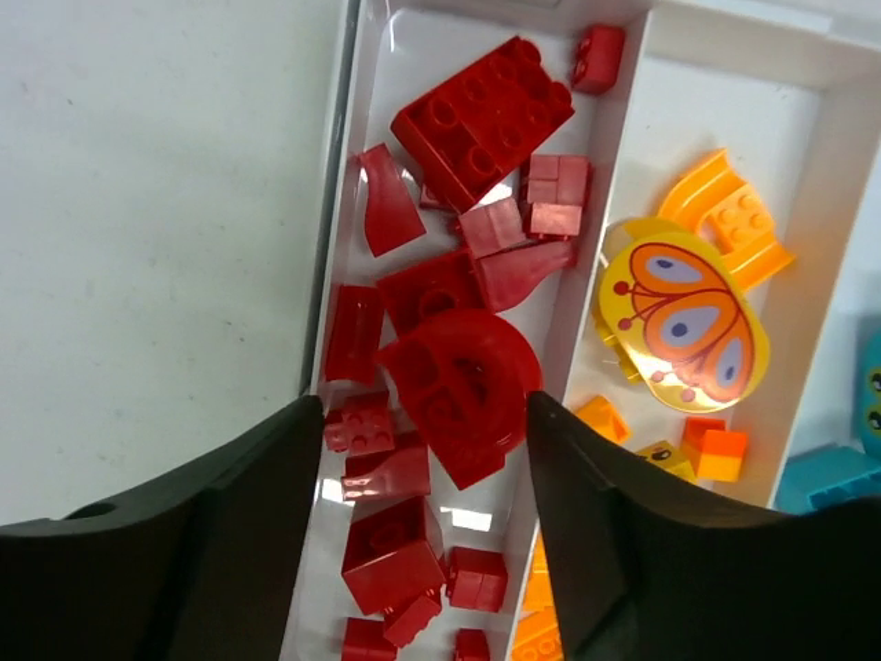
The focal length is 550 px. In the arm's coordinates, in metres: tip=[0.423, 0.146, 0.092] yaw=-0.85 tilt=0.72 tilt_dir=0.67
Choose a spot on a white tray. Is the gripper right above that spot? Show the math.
White tray: at (775, 92)
Where the gripper would land: (423, 389)
Gap right in the picture ≈ 0.126 m
Gap up in the picture ≈ 0.097 m
Picture right, in the arm's axes = (cos(yaw), sin(yaw)) = (cos(-0.85), sin(-0.85)) = (0.660, -0.751)
Picture up, in the arm's axes = (-sin(yaw), cos(yaw)) = (0.751, 0.660)
Move = gap right × picture right + gap up × picture up = 0.126 × (0.660, -0.751) + 0.097 × (0.751, 0.660) = (0.156, -0.031) m
Target = tip + move = (0.423, 0.146) + (0.156, -0.031) = (0.579, 0.115) m
Length of the move = √(0.156² + (-0.031)²) = 0.159 m
Lined up (within 0.02 m)? 0.159 ≥ 0.02, so no
